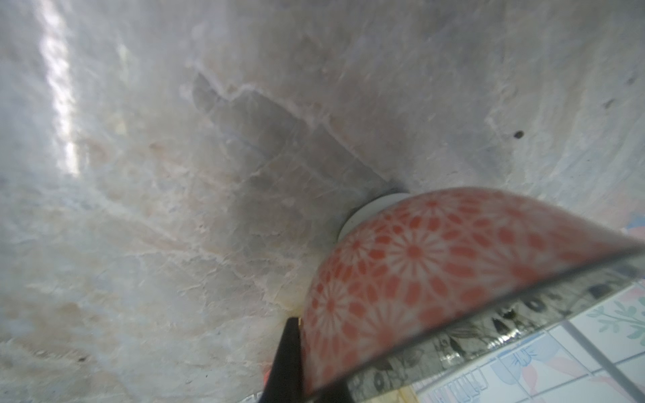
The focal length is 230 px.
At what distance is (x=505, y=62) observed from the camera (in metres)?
0.084

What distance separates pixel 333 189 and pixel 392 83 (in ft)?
0.136

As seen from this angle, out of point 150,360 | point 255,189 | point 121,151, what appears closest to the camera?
point 121,151

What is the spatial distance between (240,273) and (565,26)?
0.159 metres

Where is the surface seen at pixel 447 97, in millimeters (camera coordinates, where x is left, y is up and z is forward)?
(-53, 37, 85)

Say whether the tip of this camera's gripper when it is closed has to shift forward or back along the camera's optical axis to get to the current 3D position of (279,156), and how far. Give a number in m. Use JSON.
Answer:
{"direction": "back", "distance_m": 0.017}

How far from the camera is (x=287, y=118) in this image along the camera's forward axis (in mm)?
70

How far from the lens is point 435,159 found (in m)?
0.105

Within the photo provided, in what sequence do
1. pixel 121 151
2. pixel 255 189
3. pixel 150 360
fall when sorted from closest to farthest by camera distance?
pixel 121 151
pixel 255 189
pixel 150 360

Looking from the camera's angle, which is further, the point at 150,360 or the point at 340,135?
the point at 150,360

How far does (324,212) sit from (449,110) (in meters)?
0.063

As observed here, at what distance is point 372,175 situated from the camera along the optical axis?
0.319 feet

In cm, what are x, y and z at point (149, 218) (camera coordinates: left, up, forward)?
(5.2, -0.5, 7.5)

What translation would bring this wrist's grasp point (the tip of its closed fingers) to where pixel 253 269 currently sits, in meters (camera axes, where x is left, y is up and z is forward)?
(0.024, 0.019, 0.017)

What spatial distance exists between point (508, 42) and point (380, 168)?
0.058m

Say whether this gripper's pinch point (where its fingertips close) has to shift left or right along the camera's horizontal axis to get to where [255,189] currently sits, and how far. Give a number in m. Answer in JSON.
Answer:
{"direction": "left", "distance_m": 0.017}

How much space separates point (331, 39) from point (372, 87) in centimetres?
2.0

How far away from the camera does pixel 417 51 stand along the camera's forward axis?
7.0cm

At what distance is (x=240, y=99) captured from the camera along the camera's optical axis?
0.062 meters

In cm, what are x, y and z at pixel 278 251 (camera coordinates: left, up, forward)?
(1.3, -2.3, 10.9)

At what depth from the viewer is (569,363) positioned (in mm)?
423

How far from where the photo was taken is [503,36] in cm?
7.7

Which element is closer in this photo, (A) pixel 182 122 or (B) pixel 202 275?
(A) pixel 182 122

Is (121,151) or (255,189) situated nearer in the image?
(121,151)

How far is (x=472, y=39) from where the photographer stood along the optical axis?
0.241 ft

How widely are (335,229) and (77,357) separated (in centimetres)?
13.7

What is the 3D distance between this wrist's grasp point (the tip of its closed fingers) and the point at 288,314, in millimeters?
64
